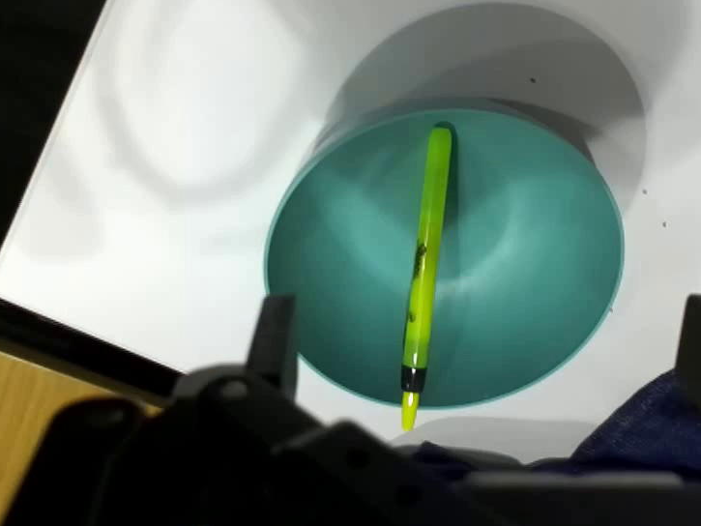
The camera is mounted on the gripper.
more distant: pixel x=464, y=53 or pixel x=40, y=328	pixel x=40, y=328
pixel x=137, y=289 z-depth (centimeters)	40.5
camera-to-pixel x=277, y=181 distance (centimeters)	37.5
